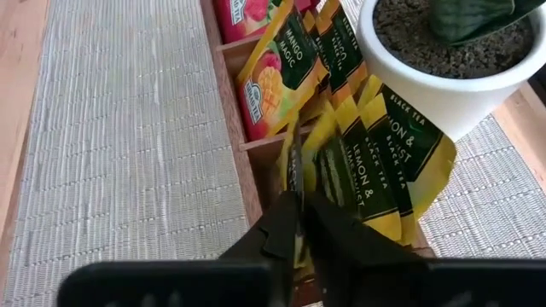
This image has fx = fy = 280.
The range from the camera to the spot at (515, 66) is 12.9 centimetres.
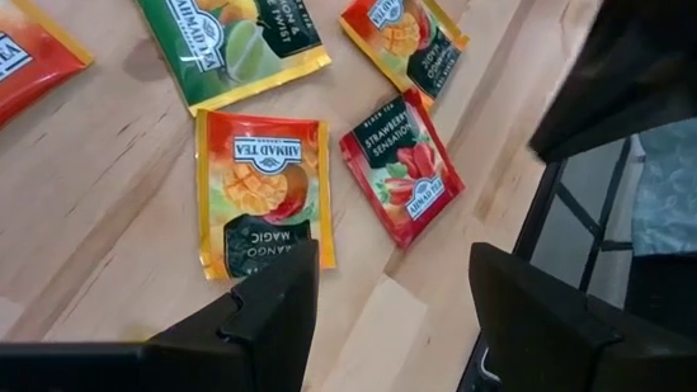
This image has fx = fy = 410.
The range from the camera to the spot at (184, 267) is 18.2 centimetres.
